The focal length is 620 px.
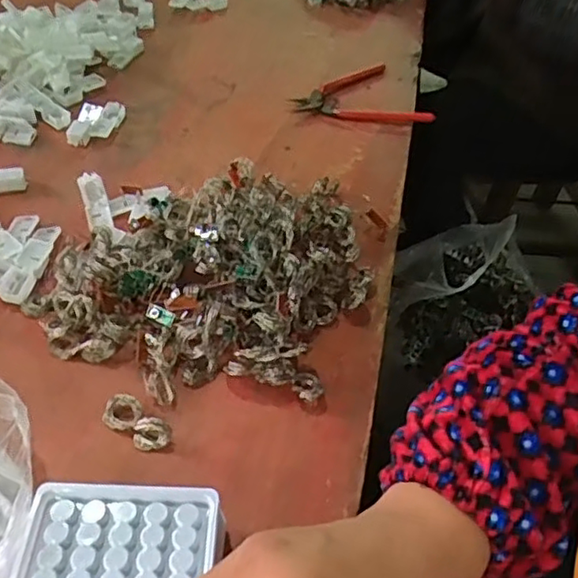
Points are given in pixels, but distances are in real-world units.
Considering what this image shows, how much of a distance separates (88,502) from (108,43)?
1.716 feet

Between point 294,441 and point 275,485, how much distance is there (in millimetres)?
33

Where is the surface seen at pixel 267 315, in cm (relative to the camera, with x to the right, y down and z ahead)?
(-1.5, 1.8, 41.5)

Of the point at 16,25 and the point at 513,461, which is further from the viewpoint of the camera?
the point at 16,25

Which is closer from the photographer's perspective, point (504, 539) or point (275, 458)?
point (504, 539)

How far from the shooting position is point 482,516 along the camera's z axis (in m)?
0.266

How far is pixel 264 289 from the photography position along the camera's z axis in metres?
0.434

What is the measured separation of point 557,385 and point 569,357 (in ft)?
0.082

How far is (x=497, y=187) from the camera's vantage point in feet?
4.260

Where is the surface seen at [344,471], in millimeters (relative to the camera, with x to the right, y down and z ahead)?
(34, 111, 377)

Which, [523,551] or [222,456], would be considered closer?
[523,551]

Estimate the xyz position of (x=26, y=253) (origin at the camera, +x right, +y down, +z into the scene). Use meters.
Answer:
(-0.198, -0.027, 0.467)

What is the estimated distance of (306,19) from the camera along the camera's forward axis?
79.0 centimetres

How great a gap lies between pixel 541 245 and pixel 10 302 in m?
1.147

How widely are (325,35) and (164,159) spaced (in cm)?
32.8

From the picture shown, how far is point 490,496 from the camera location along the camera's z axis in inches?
10.61

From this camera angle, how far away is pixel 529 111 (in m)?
0.872

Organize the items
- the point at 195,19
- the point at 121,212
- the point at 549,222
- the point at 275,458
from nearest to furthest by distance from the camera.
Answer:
the point at 275,458 < the point at 121,212 < the point at 195,19 < the point at 549,222

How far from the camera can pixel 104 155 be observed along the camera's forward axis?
57.0 centimetres

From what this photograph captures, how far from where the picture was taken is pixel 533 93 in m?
0.860

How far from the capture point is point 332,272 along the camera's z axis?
1.566ft

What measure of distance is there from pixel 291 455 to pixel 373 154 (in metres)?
0.346

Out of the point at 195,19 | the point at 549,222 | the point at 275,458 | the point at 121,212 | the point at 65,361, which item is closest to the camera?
the point at 275,458
